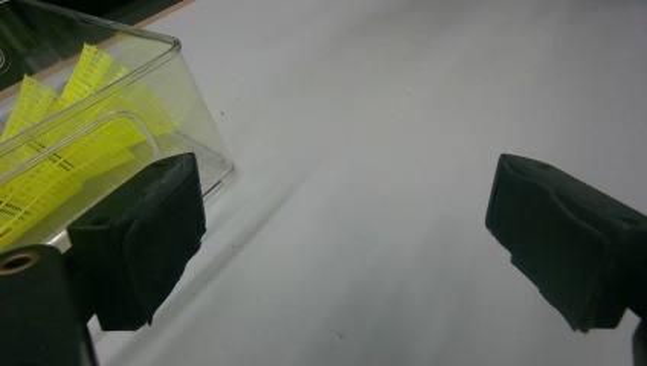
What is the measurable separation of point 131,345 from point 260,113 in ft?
0.518

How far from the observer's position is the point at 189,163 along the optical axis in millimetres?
91

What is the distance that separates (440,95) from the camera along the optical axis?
217mm

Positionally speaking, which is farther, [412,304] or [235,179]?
[235,179]

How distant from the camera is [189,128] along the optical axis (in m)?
0.162

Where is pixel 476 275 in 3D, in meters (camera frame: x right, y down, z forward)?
(0.062, 0.037, 0.133)

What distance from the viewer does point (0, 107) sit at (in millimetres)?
301

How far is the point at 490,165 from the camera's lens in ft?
0.559

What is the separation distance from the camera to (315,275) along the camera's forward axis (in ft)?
0.474

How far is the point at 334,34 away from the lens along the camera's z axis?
30.5 cm

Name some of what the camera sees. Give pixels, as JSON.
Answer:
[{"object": "clear tray", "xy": [179, 84]}]

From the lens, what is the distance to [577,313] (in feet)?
0.220

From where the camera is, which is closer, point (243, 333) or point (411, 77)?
point (243, 333)

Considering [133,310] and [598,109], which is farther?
[598,109]

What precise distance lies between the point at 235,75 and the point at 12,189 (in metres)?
0.197

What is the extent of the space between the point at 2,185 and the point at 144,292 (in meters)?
0.084

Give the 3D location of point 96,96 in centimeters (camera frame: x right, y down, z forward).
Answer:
(-8.3, -3.2, 12.0)

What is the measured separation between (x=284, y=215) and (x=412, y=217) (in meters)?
0.063
